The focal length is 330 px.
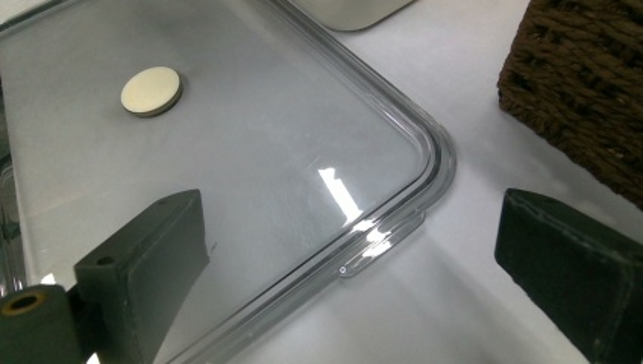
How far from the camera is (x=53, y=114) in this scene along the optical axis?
197mm

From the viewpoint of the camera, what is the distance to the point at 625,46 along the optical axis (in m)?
0.10

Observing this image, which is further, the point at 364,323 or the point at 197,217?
the point at 364,323

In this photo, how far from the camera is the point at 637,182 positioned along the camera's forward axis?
118 mm

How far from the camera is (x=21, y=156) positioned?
0.599 ft

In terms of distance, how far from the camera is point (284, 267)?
132mm

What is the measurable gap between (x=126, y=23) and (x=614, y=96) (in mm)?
281

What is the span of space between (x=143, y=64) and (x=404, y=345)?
0.21 meters

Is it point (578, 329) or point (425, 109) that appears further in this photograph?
point (425, 109)

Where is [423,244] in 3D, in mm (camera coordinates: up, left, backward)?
(-25, -40, -129)

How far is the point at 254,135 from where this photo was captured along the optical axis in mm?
168

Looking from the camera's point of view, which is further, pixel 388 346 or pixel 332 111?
pixel 332 111

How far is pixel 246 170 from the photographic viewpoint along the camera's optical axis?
0.16 metres

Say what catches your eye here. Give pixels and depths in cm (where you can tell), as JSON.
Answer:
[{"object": "clear lid", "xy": [266, 173]}, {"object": "round cream knob", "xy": [153, 91], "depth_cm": 18.7}]

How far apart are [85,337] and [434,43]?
7.69 inches

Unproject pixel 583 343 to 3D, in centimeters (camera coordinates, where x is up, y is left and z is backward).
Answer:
(-3.1, -5.0, -6.2)

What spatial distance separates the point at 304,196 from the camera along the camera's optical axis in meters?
0.15

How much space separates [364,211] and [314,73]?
0.09 metres
